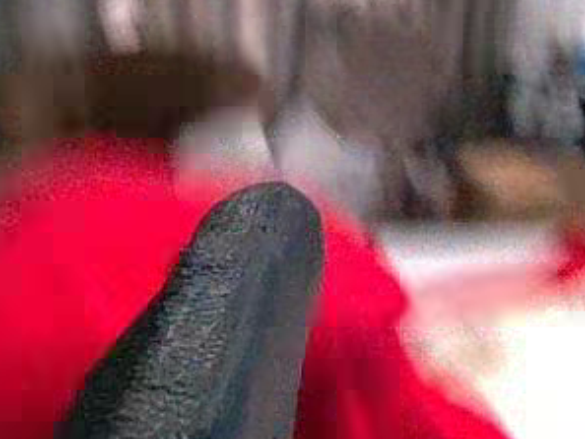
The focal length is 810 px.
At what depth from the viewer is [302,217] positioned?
0.093m

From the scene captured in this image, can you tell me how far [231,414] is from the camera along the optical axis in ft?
0.215

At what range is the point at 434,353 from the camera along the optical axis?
14.36 inches

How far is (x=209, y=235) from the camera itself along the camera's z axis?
3.33 inches

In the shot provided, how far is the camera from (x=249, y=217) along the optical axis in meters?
0.088

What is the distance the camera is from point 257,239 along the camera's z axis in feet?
0.272

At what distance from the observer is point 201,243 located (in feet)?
0.272

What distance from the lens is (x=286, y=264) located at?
0.269ft
